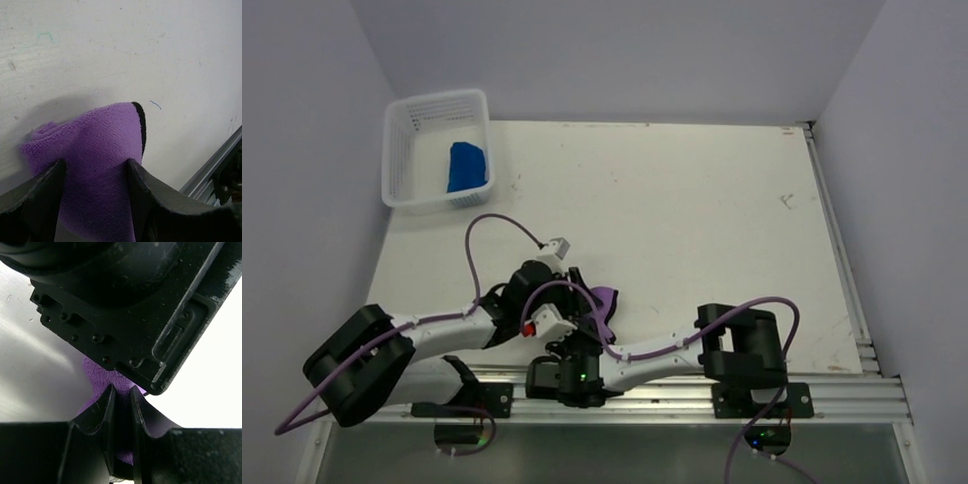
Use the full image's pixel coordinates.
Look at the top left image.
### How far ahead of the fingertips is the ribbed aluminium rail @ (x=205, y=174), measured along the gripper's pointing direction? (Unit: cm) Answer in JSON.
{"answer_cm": 9.2}

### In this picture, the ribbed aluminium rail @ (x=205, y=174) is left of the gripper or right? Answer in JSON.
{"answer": "right"}

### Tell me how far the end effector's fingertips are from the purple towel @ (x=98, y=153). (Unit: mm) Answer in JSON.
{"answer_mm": 12}

